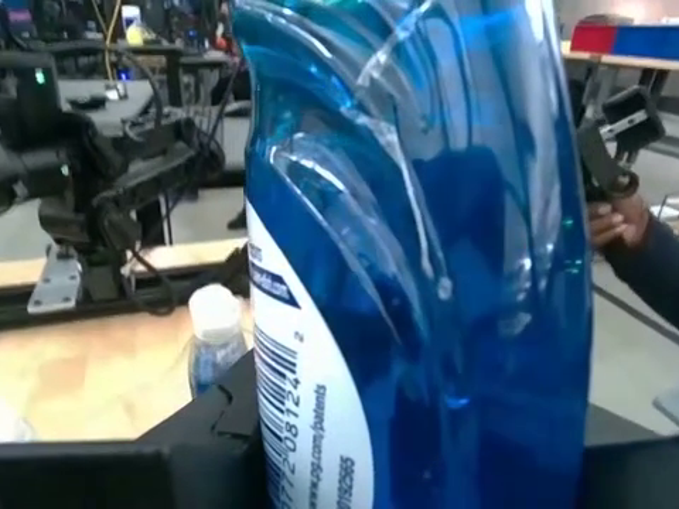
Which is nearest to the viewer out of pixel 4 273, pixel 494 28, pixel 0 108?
pixel 494 28

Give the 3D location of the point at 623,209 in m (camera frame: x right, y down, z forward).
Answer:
(0.274, -0.043, 0.457)

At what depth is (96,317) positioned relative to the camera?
541 millimetres

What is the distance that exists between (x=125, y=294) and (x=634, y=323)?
2.151 m

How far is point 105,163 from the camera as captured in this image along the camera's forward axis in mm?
469

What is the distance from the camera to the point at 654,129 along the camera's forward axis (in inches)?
18.01

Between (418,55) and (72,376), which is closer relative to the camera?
(418,55)

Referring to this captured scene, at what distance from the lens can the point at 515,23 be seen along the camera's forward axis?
0.057 m

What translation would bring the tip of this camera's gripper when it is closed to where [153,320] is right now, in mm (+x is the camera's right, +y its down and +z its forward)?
(-232, 60, 437)

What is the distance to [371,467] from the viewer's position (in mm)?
60

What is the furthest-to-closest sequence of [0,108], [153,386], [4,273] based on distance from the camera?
[4,273]
[153,386]
[0,108]

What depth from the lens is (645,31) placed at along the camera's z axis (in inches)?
127.50

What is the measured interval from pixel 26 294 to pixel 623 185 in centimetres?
67.8

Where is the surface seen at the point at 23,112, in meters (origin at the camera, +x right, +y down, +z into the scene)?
(-0.285, -0.128, 0.394)

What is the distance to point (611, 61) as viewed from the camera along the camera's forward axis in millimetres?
3349

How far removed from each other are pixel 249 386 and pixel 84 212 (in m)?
0.484

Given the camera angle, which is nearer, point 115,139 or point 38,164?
point 38,164

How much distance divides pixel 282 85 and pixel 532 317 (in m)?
0.045

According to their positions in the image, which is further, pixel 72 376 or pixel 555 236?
pixel 72 376

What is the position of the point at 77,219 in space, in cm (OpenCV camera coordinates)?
(-28.2, -3.7, 47.4)

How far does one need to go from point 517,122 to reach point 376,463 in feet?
0.155

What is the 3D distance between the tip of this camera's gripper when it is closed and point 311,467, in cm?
5.0

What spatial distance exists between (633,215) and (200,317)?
421mm

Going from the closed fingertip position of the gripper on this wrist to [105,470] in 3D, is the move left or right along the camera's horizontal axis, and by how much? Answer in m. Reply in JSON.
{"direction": "left", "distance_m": 0.022}

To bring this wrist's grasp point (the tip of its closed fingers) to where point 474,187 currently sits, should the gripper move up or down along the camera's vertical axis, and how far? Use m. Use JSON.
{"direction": "up", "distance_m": 0.029}

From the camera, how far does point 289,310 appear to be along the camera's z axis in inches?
2.39

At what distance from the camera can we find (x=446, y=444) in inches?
2.36
